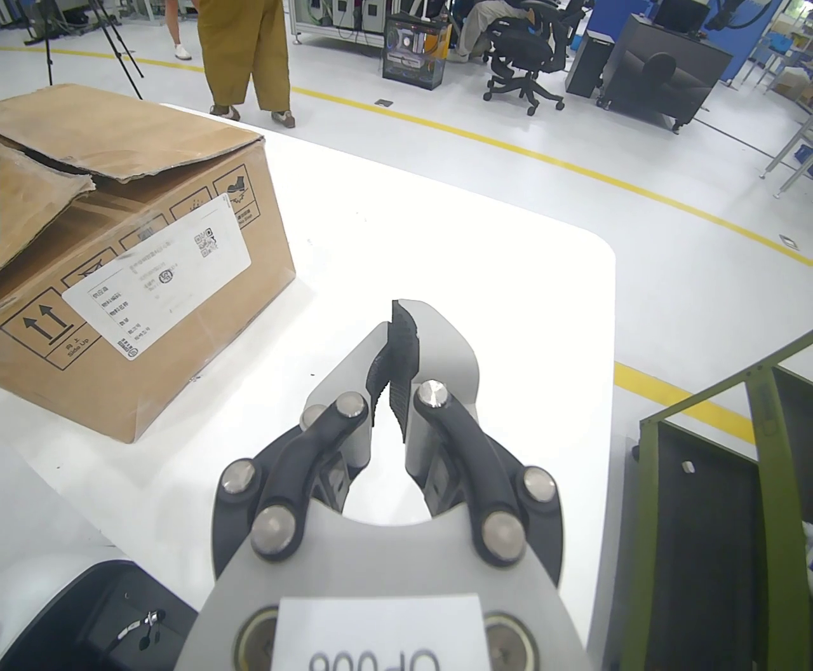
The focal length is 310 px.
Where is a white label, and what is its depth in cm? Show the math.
Position in the image: (140, 294)
Opposite edges: (94, 328), (240, 231)
Apparent size = √((240 − 94)² + (328 − 231)²) = 175 px
True size ≈ 12.7 cm
Distance = focal length × true size / apparent size = 310 × 12.7 / 175 = 22.5 cm
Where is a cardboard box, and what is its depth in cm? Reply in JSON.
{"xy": [156, 164], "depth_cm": 19.5}
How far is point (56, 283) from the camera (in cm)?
16.2
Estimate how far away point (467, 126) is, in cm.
211.2
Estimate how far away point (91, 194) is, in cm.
19.2
